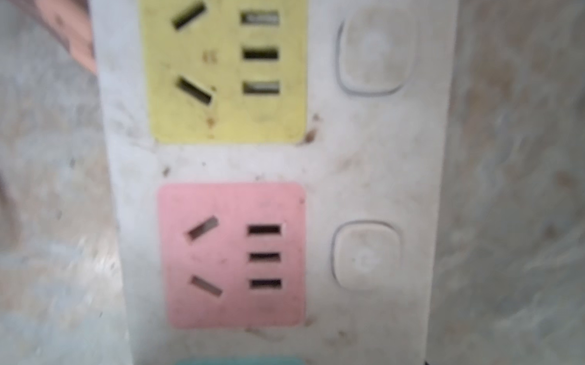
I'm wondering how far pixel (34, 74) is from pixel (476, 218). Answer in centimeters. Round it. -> 16
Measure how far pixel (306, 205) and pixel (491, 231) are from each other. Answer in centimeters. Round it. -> 8
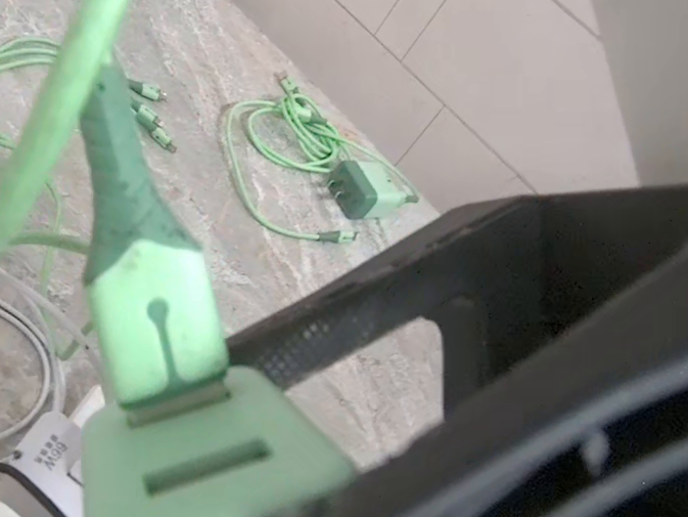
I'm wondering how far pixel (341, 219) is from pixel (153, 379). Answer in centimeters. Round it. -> 49
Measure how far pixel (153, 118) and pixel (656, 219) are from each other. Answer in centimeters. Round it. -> 44
